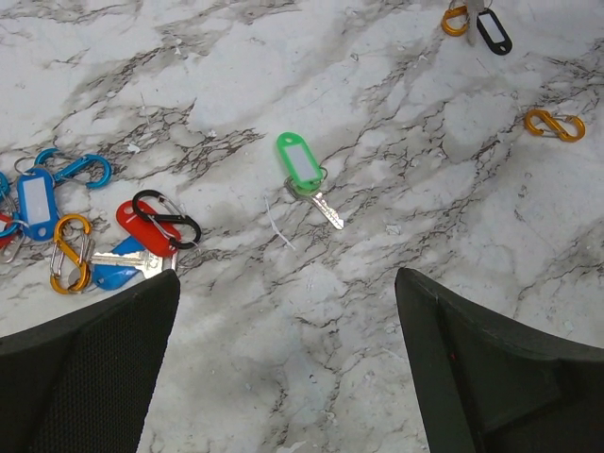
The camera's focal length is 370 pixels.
Query: If the camera image is displayed rotated a half-turn, which side, right or left, would the blue tag at (x=34, y=186) be on relative to the red tag at (x=143, y=231)?
Result: Right.
Query: If the black carabiner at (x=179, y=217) were pushed sideways until it fit snugly against the blue tag at (x=34, y=186), which way would it travel in the photo, left or right?
Result: Left.
Query: If a crop box centered on the green key tag at (x=305, y=170) were slid until it was centered on the blue clip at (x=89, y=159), would it slide right or left?
Result: Left.
Query: If motion from the green key tag at (x=305, y=170)'s position to the black carabiner's position continued one more equal step, would it end up to the left or right of the black carabiner?
Result: Left.
